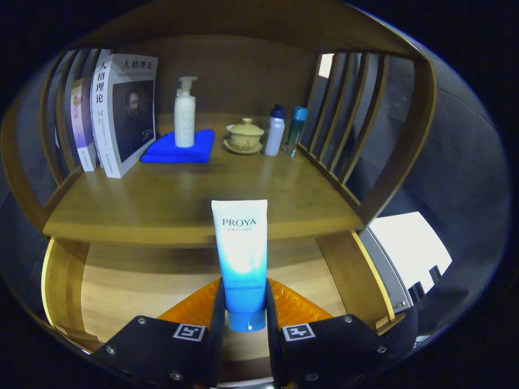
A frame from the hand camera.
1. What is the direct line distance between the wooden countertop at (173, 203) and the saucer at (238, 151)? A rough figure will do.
0.19 m
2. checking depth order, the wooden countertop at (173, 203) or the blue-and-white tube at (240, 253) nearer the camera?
The blue-and-white tube
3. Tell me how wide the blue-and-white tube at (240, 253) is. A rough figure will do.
0.03 m
